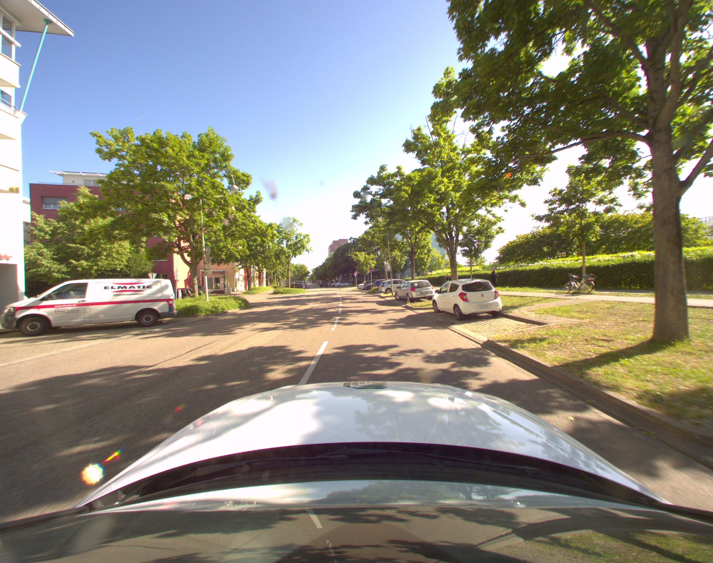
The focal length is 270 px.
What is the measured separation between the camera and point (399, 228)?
23439mm

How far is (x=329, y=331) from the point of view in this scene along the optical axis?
8.13 metres

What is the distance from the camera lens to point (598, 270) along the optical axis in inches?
634

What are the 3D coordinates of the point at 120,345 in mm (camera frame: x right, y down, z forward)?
(-6785, 1822, 7505)

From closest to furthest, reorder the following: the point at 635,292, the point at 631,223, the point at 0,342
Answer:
the point at 0,342 → the point at 635,292 → the point at 631,223

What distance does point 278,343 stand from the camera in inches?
268

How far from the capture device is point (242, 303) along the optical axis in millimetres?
17718

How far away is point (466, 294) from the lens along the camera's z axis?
9659 mm

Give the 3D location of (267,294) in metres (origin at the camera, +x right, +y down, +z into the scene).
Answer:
(-12.63, 1.97, 35.79)

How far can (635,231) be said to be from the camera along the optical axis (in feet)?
94.9

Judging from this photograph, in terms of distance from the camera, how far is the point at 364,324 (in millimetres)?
9556

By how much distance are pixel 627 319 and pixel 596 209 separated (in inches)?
325

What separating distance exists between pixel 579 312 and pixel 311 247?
33951 mm

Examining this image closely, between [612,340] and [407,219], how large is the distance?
1025 centimetres

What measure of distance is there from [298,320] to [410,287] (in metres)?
9.01

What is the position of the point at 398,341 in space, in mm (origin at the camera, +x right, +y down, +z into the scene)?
(949, 1555, 6838)

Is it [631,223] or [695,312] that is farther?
[631,223]

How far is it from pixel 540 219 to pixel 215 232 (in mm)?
19971

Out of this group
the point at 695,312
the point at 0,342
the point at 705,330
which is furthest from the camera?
the point at 0,342

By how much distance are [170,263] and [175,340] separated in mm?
36503

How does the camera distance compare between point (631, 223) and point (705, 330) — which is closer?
point (705, 330)

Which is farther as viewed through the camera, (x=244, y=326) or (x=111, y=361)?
(x=244, y=326)

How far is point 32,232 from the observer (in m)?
19.6
